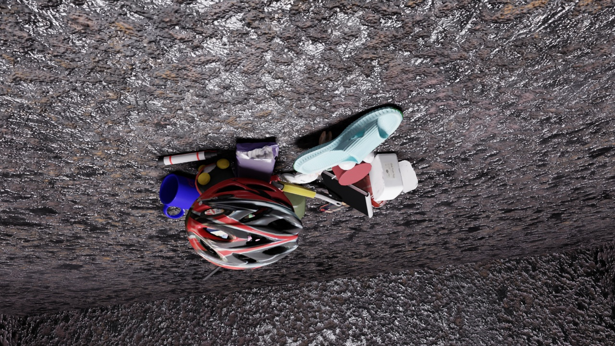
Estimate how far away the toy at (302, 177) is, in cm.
117.1
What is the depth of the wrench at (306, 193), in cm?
123.4
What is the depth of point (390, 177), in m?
1.11
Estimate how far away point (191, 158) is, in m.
1.00
